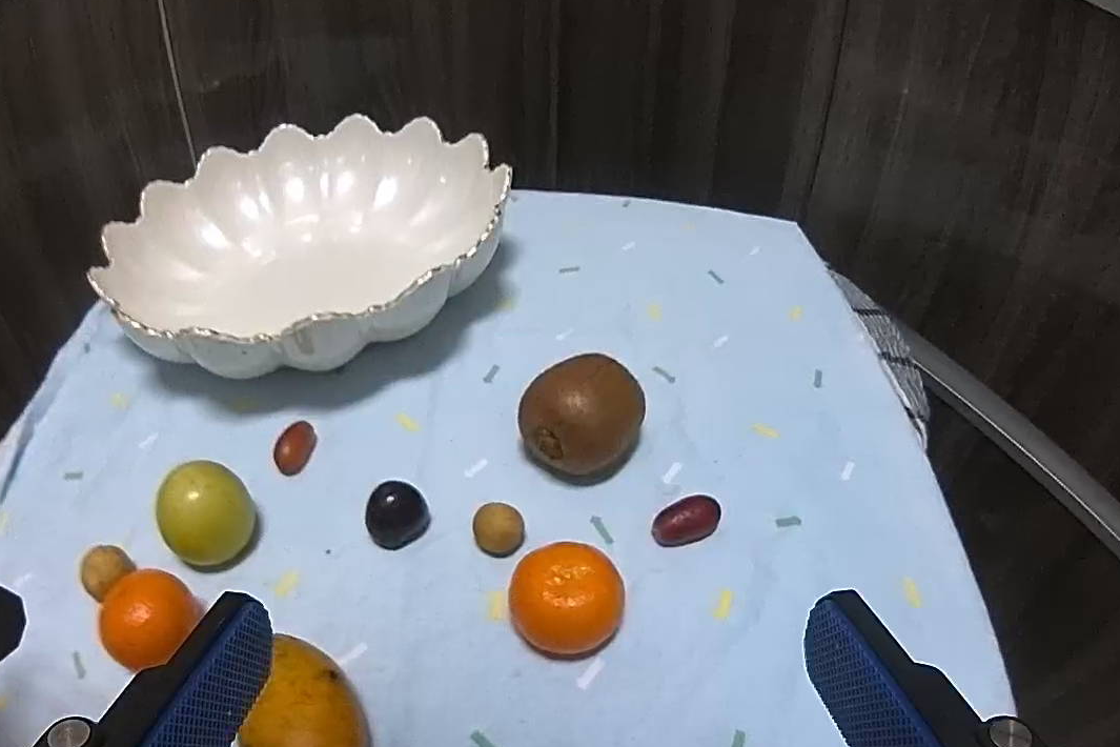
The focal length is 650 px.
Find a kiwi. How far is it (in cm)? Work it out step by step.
Location: (583, 406)
Opposite edges: (537, 460), (627, 370)
Size in pixels = √((627 − 537)² + (460 − 370)²) = 127 px
Real size ≈ 5.9 cm
Depth = focal length × real size ÷ size in pixels = 650 × 5.9 ÷ 127 = 30.2 cm
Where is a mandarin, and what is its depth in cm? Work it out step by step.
Location: (566, 586)
Opposite edges: (509, 599), (623, 599)
Size in pixels = 623 − 509 = 114 px
Real size ≈ 4.3 cm
Depth = focal length × real size ÷ size in pixels = 650 × 4.3 ÷ 114 = 24.5 cm
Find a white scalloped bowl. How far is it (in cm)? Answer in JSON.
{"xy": [303, 249], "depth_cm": 45.5}
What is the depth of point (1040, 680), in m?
0.436
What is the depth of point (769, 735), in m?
0.216
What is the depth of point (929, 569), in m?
0.260
